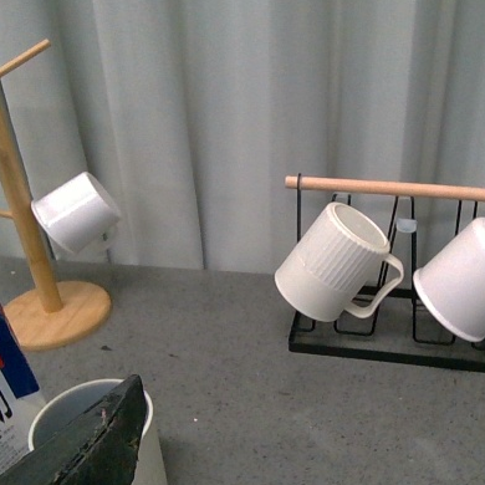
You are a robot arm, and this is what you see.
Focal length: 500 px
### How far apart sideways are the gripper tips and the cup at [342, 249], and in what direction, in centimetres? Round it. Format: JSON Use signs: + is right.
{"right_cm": 3}

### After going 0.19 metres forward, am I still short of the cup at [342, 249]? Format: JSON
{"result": true}

